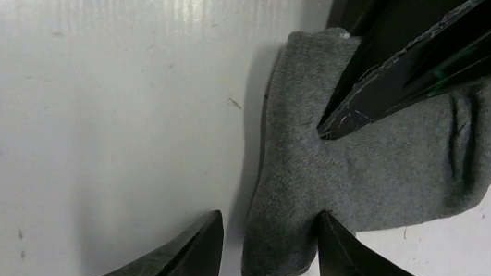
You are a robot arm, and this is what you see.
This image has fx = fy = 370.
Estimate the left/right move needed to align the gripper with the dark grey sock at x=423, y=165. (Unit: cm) Right by 7.9 centimetres.
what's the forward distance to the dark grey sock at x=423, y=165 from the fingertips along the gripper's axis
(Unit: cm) Roughly 4.5 centimetres.
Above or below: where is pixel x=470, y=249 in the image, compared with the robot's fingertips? Below.
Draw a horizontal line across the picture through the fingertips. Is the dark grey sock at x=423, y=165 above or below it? Above.
